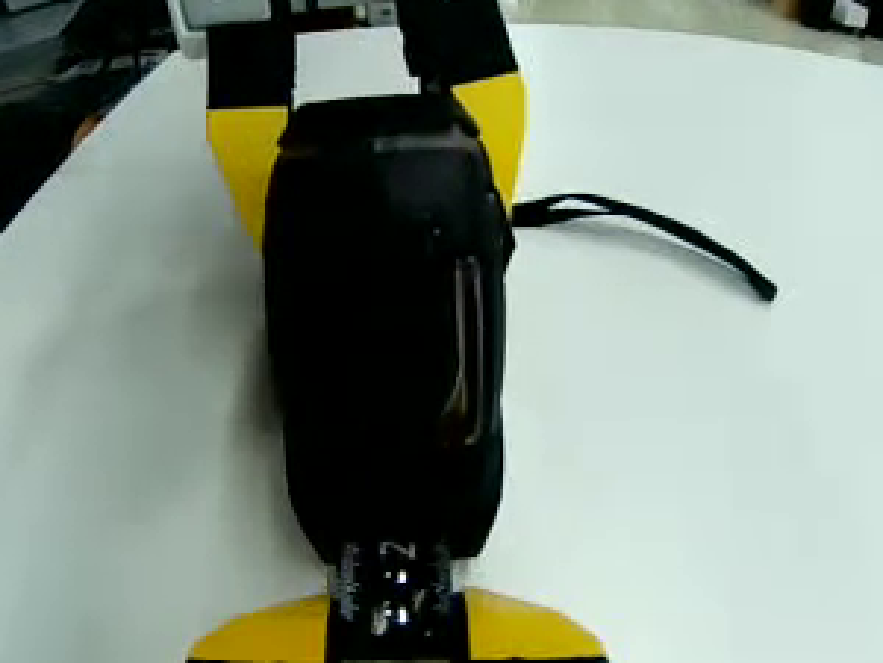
Where in the image can you see the case?
Answer: (378, 328)
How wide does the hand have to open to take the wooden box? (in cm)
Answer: I don't see the wooden box anywhere in the frame.
